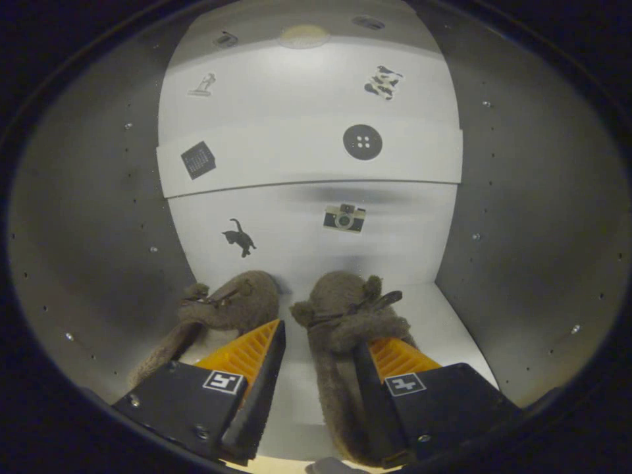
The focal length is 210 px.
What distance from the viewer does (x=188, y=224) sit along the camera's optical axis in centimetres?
21.5

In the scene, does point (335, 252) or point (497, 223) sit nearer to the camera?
point (497, 223)

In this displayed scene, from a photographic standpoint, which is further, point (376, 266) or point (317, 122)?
point (376, 266)

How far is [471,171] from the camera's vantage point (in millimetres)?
174

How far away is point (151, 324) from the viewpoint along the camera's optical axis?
14.9cm

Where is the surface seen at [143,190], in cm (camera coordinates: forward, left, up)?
(15.8, 17.8, 5.6)

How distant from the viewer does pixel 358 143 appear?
7.01 inches

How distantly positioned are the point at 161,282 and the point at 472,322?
1.209ft

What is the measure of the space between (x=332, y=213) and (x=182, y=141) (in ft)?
0.610

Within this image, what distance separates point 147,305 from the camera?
0.153 m

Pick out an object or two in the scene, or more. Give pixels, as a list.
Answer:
- cabinet floor [449, 316]

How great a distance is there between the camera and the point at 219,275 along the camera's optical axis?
0.255 metres

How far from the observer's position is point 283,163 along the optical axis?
0.186m

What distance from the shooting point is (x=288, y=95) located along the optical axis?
15.5 centimetres

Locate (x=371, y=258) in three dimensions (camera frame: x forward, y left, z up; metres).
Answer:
(0.242, -0.065, -0.029)

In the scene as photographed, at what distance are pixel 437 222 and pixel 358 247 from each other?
103 millimetres

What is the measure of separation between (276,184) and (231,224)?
7.2 cm
